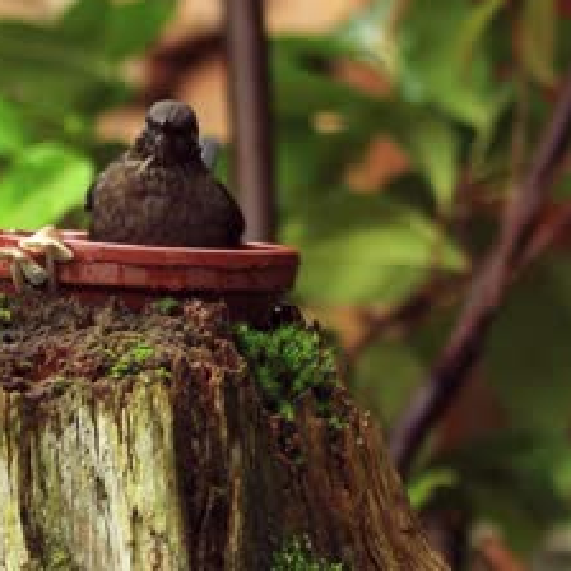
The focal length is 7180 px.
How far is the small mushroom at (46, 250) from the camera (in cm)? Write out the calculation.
Endpoints: (23, 273), (66, 242)
Physical size ≈ 3.0 cm
Size in pixels = √((66 - 23)² + (273 - 242)²) = 53 px
Depth = focal length × physical size / size in pixels = 7180 × 3.0 / 53 = 406.4 cm
